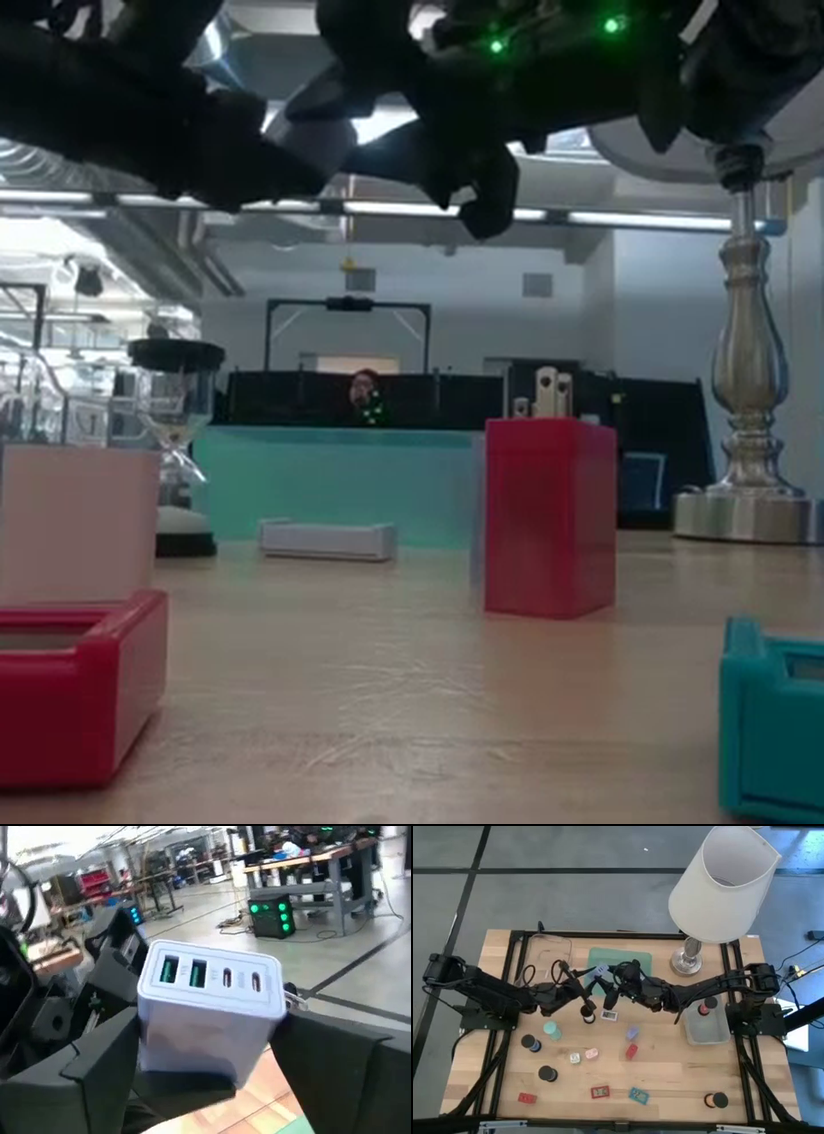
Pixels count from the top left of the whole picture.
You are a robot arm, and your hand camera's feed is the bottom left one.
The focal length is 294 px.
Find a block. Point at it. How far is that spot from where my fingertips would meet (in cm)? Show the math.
Where the fingertips would meet: at (209, 1021), depth ≈ 10.9 cm
Block: at (207, 1021), depth ≈ 9.1 cm
Ahead = object depth - fingertip depth = 9.1 - 10.9 = -1.8 cm
Right of the fingertips ≈ -0.2 cm
Down from the fingertips ≈ -0.3 cm
Distance = √(ahead² + right² + down²) = √((-1.8)² + (-0.2)² + (-0.3)²) = 1.8 cm
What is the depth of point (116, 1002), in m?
0.152
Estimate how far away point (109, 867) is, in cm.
502.0
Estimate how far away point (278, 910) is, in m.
3.332
